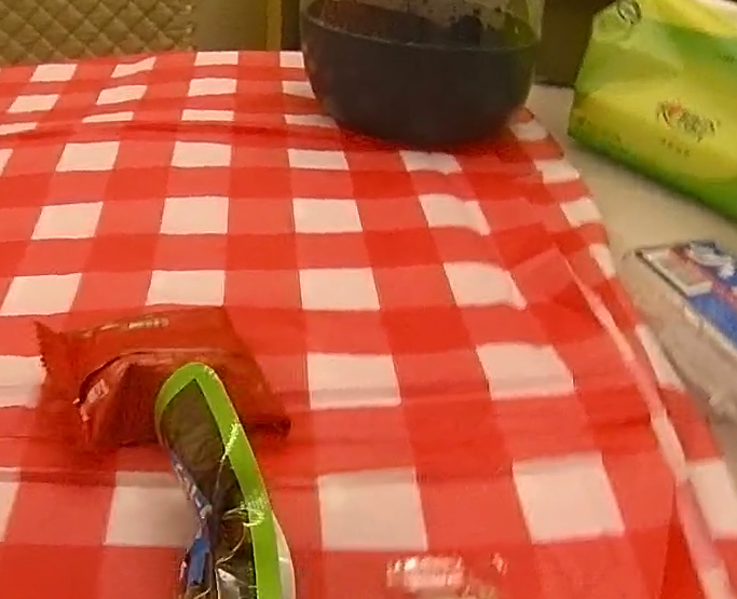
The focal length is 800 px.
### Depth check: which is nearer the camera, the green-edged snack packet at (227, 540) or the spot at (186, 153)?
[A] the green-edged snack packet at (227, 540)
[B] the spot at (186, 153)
[A] the green-edged snack packet at (227, 540)

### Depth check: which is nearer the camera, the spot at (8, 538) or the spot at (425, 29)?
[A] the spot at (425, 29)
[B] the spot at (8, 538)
[B] the spot at (8, 538)

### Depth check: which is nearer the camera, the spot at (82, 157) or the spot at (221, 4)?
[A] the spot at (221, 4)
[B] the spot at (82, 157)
[B] the spot at (82, 157)

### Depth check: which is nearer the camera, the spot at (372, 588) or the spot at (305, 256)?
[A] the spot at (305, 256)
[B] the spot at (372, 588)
[B] the spot at (372, 588)

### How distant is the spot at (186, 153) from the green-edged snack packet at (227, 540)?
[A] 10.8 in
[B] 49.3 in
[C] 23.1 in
[A] 10.8 in

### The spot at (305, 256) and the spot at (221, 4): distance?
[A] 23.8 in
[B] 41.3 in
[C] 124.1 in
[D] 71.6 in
[B] 41.3 in

